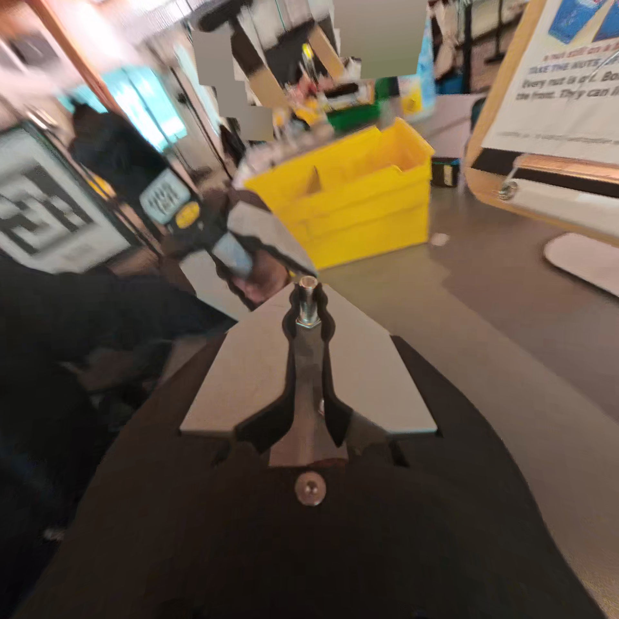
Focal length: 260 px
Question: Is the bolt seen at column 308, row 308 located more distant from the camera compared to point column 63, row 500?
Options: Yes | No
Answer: No

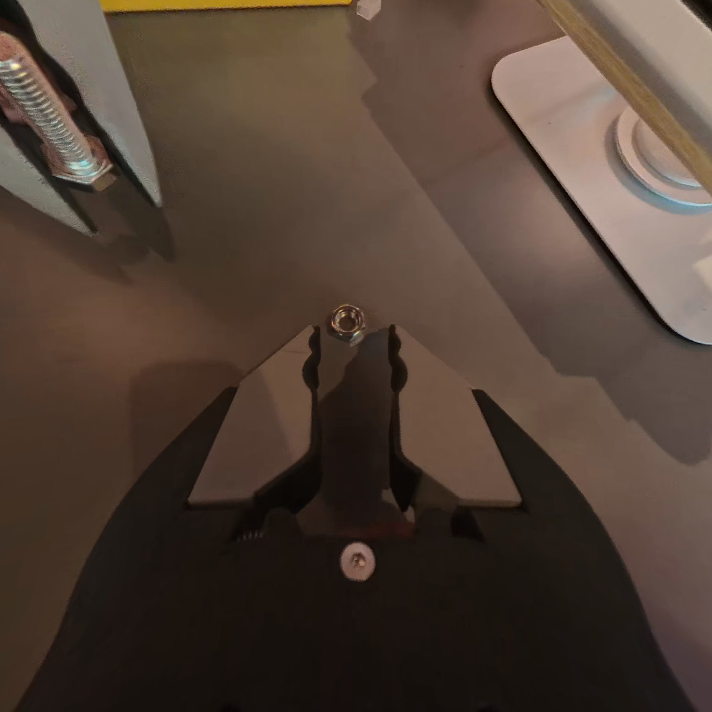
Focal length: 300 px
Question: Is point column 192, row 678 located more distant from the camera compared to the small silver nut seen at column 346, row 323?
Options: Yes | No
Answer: No

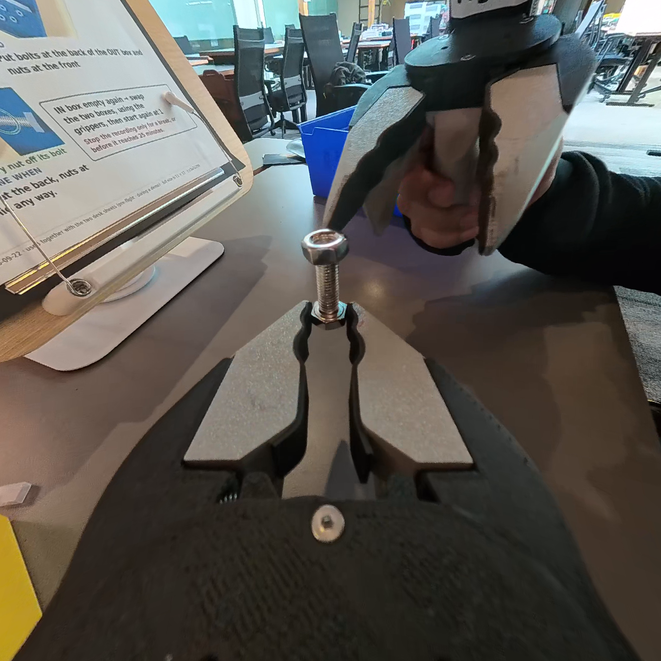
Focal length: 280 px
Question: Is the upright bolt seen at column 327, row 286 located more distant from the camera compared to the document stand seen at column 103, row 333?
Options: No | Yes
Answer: No

